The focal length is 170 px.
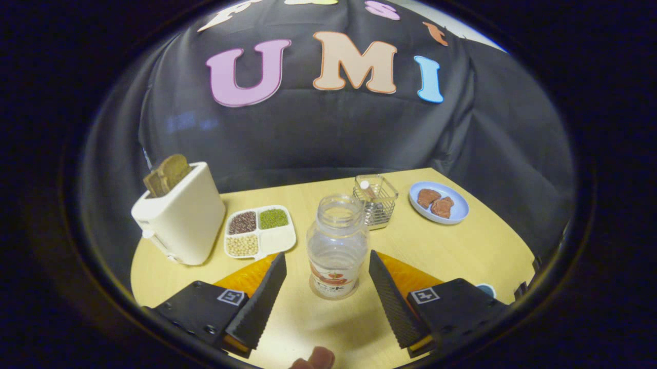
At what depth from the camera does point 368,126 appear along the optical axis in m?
0.582

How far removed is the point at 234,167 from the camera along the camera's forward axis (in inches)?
21.26

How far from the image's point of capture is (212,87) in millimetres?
340

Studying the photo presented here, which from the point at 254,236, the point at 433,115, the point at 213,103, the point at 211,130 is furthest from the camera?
the point at 433,115

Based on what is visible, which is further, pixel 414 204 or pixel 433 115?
pixel 433 115

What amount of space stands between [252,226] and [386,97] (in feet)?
2.168

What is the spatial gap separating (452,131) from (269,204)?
3.130ft

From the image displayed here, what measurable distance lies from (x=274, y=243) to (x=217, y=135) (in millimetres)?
468

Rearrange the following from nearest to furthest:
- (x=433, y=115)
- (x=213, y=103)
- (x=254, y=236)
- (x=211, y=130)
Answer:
(x=254, y=236)
(x=213, y=103)
(x=211, y=130)
(x=433, y=115)

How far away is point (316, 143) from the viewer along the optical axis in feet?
1.882

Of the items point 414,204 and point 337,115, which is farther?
point 337,115

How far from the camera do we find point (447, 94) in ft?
1.836

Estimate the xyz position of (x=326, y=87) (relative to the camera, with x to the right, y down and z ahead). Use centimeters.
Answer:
(-1.8, -39.5, 45.7)

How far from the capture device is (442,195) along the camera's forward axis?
1.484 ft

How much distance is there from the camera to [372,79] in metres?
0.468

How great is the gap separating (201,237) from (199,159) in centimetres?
40.6

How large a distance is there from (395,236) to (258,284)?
0.318 m

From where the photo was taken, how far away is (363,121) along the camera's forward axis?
1.858 feet

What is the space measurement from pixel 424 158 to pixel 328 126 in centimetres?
50.2

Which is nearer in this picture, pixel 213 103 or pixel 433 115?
pixel 213 103

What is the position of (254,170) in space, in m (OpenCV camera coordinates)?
(-0.288, -0.086, 0.573)

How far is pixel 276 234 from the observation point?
0.317 m

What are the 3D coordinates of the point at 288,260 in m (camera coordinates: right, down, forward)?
(-0.078, 0.143, 0.272)
